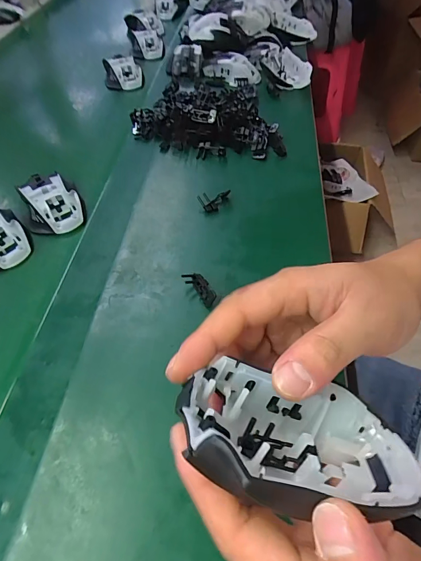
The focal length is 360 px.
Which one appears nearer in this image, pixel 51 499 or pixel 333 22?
pixel 51 499

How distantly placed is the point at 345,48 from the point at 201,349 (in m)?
1.555

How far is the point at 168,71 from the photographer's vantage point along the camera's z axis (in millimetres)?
654

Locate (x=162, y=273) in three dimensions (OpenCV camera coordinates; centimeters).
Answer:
(-5.4, -0.7, 39.7)

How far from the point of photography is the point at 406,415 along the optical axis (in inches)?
15.06

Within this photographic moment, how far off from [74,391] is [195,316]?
0.439 feet

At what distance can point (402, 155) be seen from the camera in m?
1.569

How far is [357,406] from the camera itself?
19.5 centimetres

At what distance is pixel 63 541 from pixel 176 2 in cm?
101.8

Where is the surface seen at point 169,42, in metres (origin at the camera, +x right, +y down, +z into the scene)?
(-0.088, -0.512, 0.764)

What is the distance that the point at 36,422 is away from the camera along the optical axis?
29.8cm

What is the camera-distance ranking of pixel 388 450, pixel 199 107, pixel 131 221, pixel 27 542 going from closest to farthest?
pixel 388 450, pixel 27 542, pixel 131 221, pixel 199 107

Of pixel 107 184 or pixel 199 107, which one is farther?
pixel 199 107

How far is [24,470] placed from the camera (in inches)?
10.84

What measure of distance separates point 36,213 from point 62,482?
29.8 centimetres

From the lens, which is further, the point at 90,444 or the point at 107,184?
the point at 107,184

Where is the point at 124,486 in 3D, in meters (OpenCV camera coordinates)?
(-0.066, 0.158, 0.273)

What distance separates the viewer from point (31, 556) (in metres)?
0.246

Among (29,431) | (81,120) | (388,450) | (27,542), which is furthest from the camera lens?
(81,120)

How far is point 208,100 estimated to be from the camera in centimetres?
56.2

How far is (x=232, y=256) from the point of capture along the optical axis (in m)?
0.419

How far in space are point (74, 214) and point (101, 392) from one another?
229 millimetres

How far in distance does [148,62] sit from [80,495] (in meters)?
0.745
